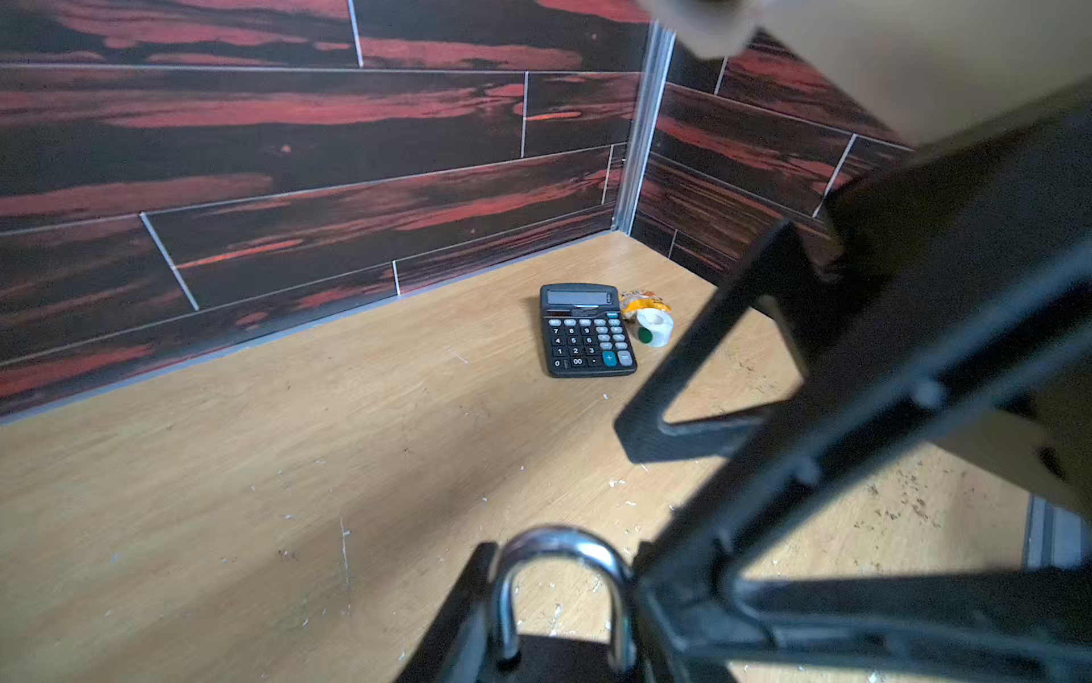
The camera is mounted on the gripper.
the black calculator aperture needed: 11.6 centimetres
greater camera distance (the white roll, the lock): the white roll
the black calculator distance from viewpoint: 51.5 centimetres
